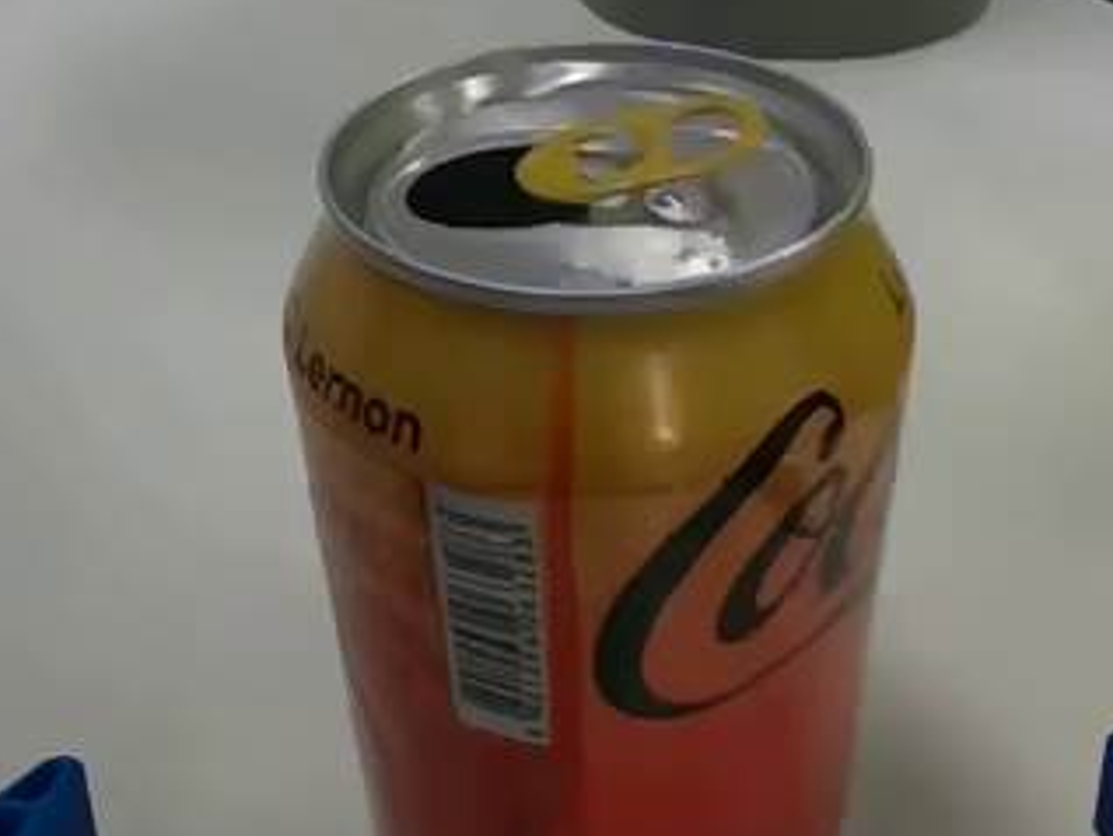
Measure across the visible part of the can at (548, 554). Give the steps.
Actual span ≈ 6.0 cm
Endpoints: (323, 554), (880, 554)
Apparent span = 880 - 323 = 557 px
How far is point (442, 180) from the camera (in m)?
0.136
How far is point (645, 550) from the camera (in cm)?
12.7
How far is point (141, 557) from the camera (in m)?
0.265
